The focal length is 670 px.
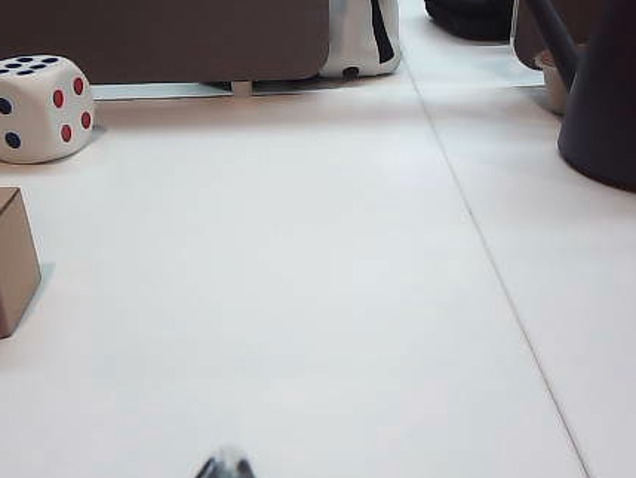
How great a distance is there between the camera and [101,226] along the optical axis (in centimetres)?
50.1

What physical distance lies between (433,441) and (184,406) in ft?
0.396

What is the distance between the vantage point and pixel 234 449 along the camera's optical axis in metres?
0.313

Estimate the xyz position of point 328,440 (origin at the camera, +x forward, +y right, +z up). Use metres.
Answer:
(0.317, 0.005, -0.092)

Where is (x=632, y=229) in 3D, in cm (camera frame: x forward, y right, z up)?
(48.3, 21.9, 0.7)

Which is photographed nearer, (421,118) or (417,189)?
(417,189)

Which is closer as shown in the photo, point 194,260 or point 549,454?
point 549,454

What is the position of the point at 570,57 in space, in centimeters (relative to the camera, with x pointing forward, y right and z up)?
(61.6, 22.9, 16.5)

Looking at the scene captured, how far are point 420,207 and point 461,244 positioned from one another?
0.059 meters

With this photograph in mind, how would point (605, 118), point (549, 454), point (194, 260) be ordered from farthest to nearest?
point (605, 118) → point (194, 260) → point (549, 454)

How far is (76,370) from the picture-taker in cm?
36.2

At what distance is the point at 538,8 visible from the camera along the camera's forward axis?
63.4cm

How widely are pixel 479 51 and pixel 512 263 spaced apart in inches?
21.29

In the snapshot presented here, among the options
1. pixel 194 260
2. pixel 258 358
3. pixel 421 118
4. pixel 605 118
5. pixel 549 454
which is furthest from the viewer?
pixel 421 118

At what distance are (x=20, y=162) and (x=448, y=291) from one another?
0.412 meters

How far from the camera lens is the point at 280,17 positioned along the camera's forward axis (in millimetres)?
709

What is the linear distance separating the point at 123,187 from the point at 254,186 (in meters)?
0.111

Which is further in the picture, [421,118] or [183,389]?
[421,118]

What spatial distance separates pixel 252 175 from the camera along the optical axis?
576 mm

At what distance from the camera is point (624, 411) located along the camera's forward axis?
0.331 m

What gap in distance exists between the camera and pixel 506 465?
0.304 m

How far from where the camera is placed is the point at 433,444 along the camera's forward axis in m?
0.315

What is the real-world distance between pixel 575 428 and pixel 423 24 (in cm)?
84.7
